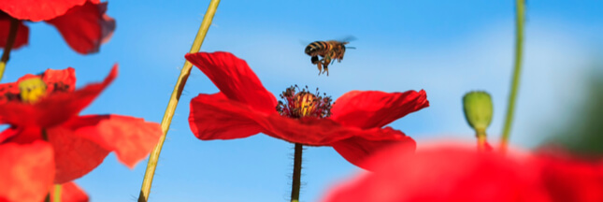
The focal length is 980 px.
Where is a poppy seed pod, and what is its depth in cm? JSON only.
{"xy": [478, 109], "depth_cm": 30.5}
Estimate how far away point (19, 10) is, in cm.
44.1
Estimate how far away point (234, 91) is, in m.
0.47
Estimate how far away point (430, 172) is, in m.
0.22
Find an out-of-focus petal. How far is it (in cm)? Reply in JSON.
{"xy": [118, 135], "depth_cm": 34.8}
